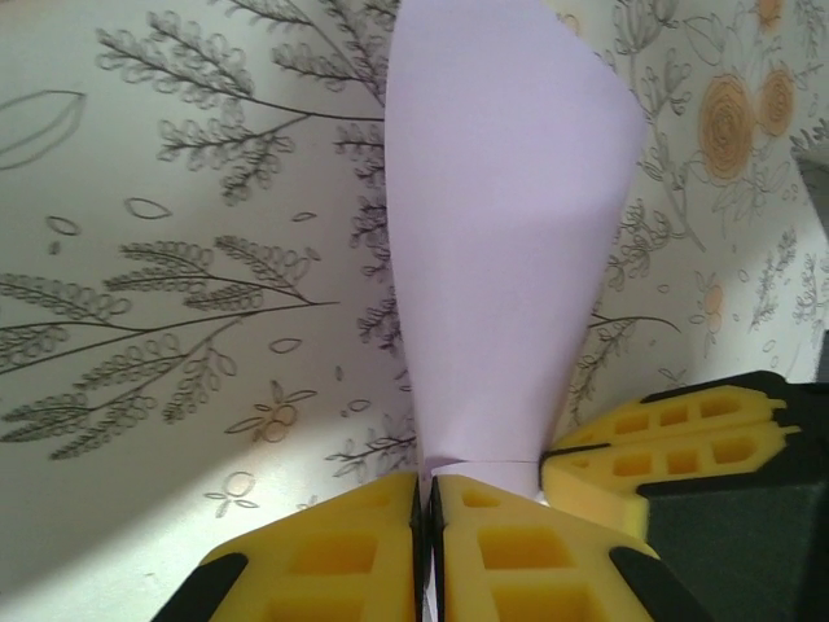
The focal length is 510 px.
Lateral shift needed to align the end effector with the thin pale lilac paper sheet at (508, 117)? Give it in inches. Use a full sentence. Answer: The left/right gap between the gripper fingers and the thin pale lilac paper sheet at (508, 117) measures 0.8 inches right.
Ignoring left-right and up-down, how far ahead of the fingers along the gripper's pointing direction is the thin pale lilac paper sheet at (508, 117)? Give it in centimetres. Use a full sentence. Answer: Looking down the gripper's axis, the fingertips are behind the thin pale lilac paper sheet at (508, 117) by 6.9 centimetres.
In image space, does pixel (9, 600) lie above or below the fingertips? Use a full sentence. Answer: Pixel (9, 600) appears below the fingertips in the image.
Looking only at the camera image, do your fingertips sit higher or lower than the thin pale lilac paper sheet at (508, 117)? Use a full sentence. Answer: The fingertips are lower in the camera image.
